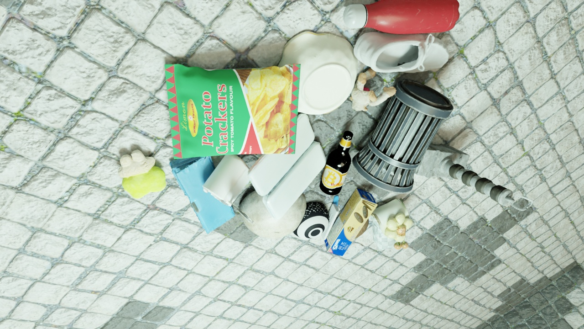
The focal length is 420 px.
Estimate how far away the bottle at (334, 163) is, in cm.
105.9
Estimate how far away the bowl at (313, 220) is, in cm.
118.6
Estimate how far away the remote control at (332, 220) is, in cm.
123.0
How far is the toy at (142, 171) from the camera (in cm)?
89.0
